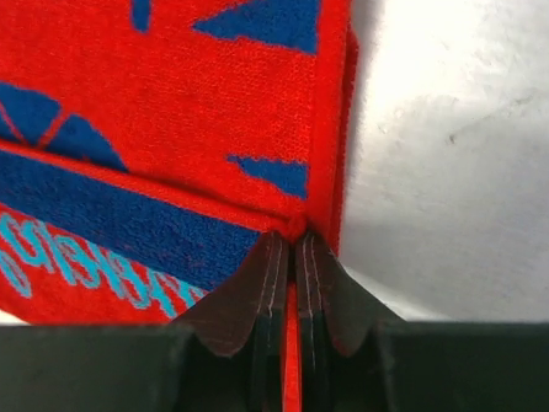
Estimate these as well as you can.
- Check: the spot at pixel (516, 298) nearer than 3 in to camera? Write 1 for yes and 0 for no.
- 0
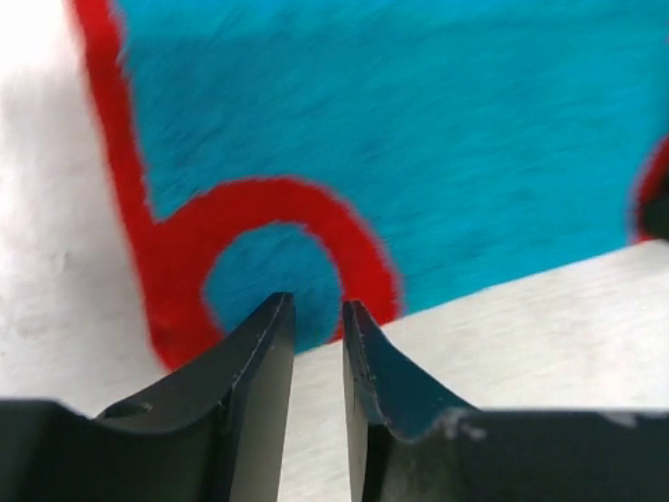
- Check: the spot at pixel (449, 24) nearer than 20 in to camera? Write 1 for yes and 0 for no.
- 1
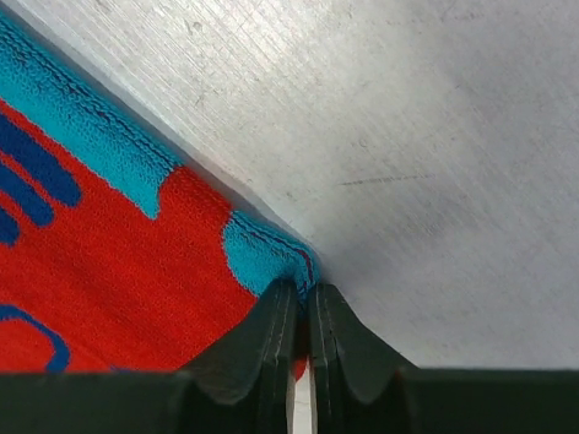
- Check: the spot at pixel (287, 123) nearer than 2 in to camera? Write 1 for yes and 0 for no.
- 0
